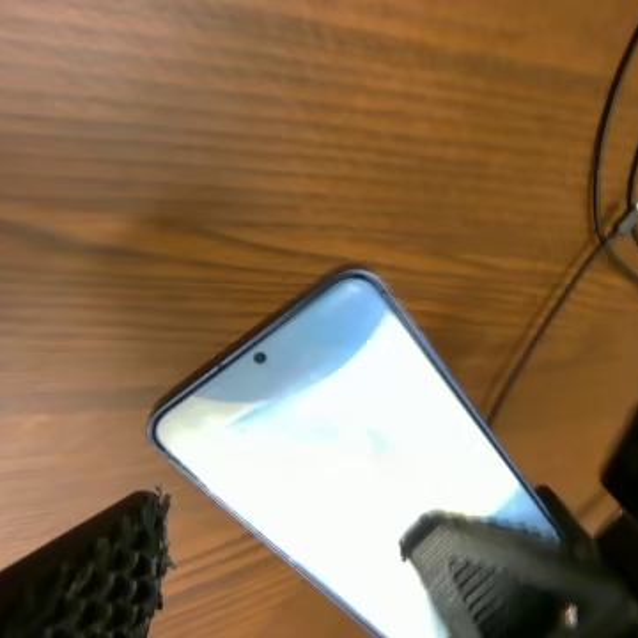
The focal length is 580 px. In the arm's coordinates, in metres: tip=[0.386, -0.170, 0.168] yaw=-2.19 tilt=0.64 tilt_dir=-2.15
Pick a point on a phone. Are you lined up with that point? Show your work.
Phone: pixel (326, 433)
Where the gripper would land if it went straight down: (229, 359)
Error right in the picture ≈ 0.022 m
Error up in the picture ≈ -0.026 m
Picture right, in the arm's axes = (cos(yaw), sin(yaw)) = (cos(-2.19), sin(-2.19)) = (-0.580, -0.814)
Picture up, in the arm's axes = (-sin(yaw), cos(yaw)) = (0.814, -0.580)
Move = error right × picture right + error up × picture up = 0.022 × (-0.580, -0.814) + (-0.026) × (0.814, -0.580) = (-0.034, -0.003) m
New position = tip + move = (0.386, -0.170) + (-0.034, -0.003) = (0.352, -0.173) m
Distance to move = √((-0.034)² + (-0.003)²) = 0.034 m
Lined up (within 0.02 m)? 0.034 ≥ 0.02, so no
